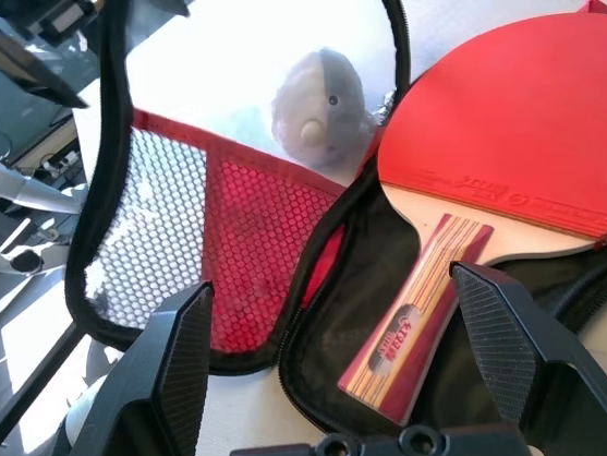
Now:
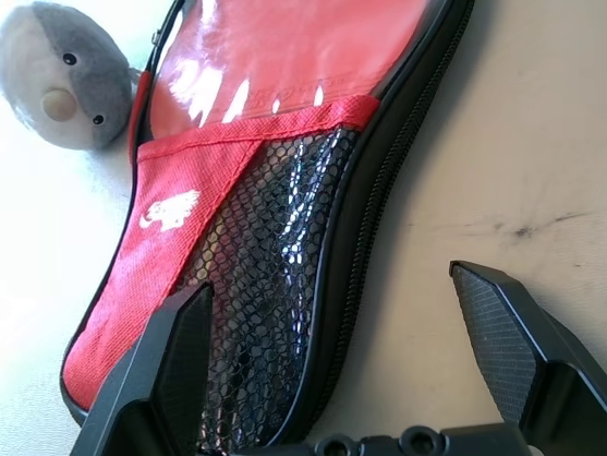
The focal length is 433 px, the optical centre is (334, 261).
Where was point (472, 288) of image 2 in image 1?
on the gripper
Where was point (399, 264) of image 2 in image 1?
hidden
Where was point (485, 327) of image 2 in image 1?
on the gripper
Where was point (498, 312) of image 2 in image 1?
on the gripper
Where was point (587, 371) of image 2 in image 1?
on the gripper
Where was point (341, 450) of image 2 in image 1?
on the gripper
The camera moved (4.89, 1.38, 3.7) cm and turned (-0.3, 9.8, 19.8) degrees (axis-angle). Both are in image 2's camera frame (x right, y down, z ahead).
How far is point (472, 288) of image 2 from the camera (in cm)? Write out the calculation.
Same point in image 1: it moves with the camera, so can't triangulate
Estimated depth ≈ 11.6 cm
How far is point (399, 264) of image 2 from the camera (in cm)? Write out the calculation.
Same point in image 1: hidden, so can't triangulate
Estimated depth ≈ 14.4 cm
